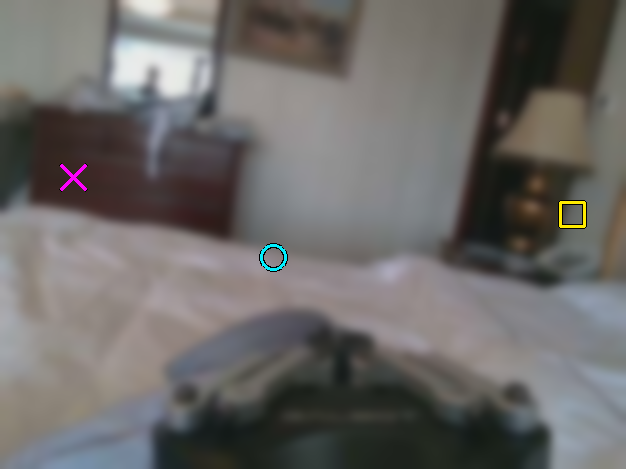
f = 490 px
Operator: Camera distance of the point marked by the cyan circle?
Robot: About 1.41 meters
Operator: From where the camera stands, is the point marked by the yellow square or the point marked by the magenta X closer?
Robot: The point marked by the yellow square
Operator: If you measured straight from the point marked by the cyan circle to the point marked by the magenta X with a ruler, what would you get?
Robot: About 1.91 meters
